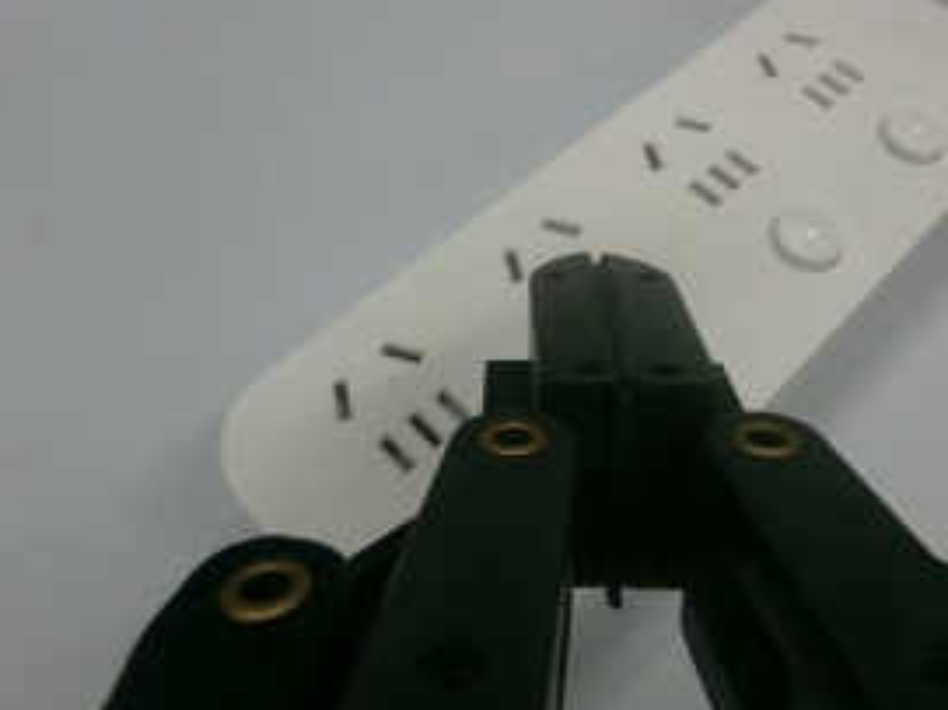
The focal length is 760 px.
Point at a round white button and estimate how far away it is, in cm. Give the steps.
Location: (806, 236)
Edges: (782, 214), (832, 263)
Apparent span = √((832 − 782)² + (263 − 214)²) = 70 px
True span ≈ 1.5 cm
Distance = focal length × true span / apparent span = 760 × 1.5 / 70 = 16.3 cm
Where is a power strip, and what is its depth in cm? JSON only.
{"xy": [771, 176], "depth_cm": 16.7}
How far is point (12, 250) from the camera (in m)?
0.184
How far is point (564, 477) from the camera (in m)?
0.073
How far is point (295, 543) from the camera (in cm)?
6.8
